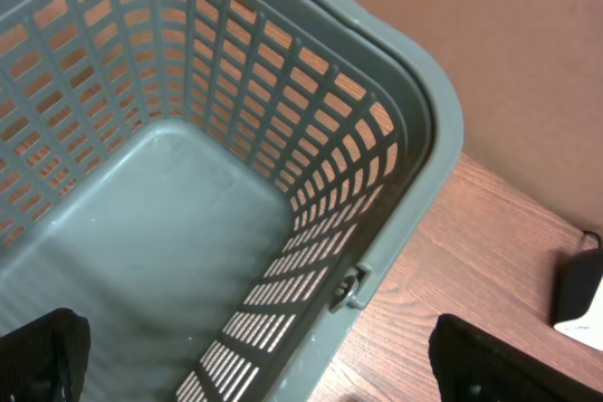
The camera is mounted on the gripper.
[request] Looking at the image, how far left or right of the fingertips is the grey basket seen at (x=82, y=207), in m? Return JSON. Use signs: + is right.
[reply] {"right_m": -0.204}
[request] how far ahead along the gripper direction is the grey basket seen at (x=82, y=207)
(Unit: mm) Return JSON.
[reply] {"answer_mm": 307}
